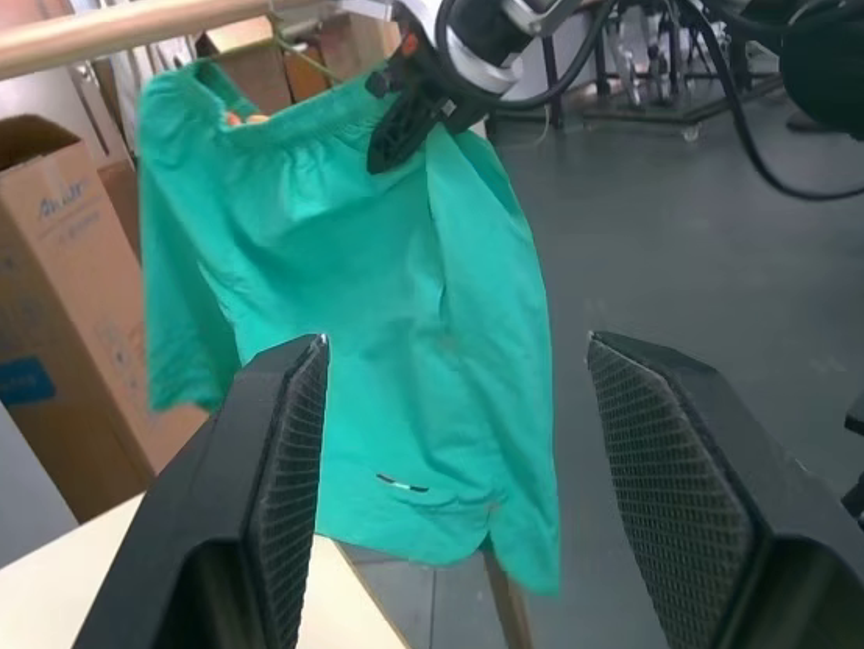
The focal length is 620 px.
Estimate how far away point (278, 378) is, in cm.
8.0
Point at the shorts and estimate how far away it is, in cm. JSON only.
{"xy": [376, 314], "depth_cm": 39.7}
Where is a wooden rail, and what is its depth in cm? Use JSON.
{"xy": [81, 30], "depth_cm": 34.8}
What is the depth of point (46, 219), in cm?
98.5
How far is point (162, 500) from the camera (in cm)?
6.4
